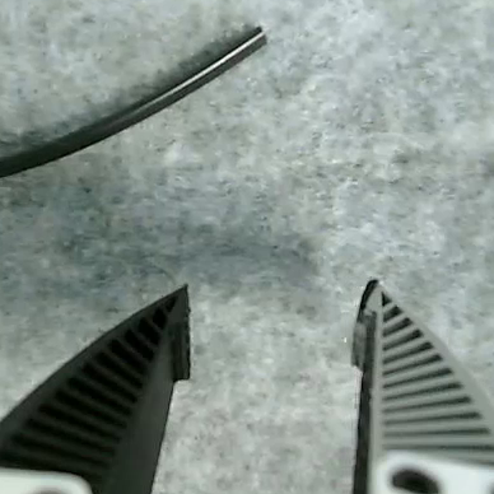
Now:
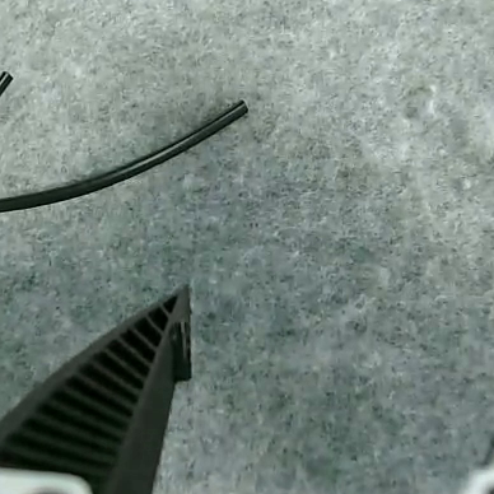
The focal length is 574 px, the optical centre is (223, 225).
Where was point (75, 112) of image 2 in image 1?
out of view
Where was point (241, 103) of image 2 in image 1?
[258, 31]
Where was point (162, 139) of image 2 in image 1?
[132, 82]
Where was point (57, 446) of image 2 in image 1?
on the gripper
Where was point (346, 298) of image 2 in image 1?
hidden
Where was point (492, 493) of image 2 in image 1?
on the gripper
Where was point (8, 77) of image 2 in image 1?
out of view
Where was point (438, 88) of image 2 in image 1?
out of view
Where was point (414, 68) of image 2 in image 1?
out of view
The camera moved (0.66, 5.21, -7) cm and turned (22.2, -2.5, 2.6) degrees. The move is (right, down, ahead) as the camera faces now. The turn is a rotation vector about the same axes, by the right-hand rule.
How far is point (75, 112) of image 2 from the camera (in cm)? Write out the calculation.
Match in image 1: out of view, so can't triangulate
Estimated depth ≈ 21.3 cm
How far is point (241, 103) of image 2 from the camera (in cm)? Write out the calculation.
Match in image 1: (258, 31)
Lens distortion: small
Without the rotation = (258, 31) rotated by (-22.2, 2.5, -2.6) degrees = (278, 258)
Disparity in y = 258 - 103 = 155 px
Pixels from centre = 258 - 225 = 33 px
Depth = (focal length * move down - pixels from centre * move ahead) / disparity = (574 * 5.21 - 33 * (-7)) / 155 = (2990.54 - (-231)) / 155 = 3221.54 / 155 = 20.8 cm
